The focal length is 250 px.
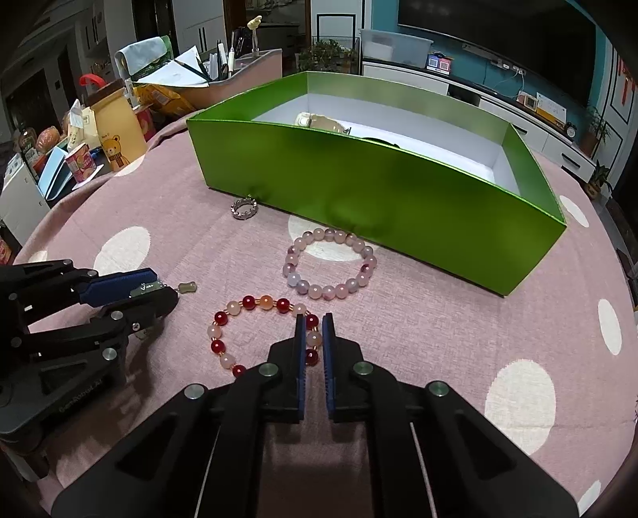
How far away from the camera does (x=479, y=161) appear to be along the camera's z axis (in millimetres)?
244

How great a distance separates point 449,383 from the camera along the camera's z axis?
4.23 inches

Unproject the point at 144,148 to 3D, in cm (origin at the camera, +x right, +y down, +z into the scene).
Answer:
(-26.1, -16.8, 28.0)

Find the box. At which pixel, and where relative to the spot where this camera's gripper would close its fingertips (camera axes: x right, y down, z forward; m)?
(371,187), offset (0.030, -0.077, 0.004)

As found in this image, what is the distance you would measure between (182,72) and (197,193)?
1.201 feet

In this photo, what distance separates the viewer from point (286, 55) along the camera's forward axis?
8.641ft

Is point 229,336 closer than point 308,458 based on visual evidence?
No

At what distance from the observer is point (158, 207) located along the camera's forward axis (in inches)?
8.00

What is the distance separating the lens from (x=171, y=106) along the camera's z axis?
0.32 metres

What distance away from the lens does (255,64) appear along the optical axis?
33.3 cm

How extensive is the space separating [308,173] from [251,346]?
0.11m

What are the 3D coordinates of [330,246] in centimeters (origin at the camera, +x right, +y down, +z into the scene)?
(1.0, -0.9, 16.8)

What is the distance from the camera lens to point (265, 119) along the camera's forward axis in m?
0.24

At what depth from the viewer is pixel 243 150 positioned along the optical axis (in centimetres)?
15.8

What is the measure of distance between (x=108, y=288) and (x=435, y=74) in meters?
1.84

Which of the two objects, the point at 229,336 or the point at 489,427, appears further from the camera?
the point at 229,336

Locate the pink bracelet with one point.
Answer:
(329,263)

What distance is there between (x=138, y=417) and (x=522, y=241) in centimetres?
24.1

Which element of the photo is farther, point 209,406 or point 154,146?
point 154,146
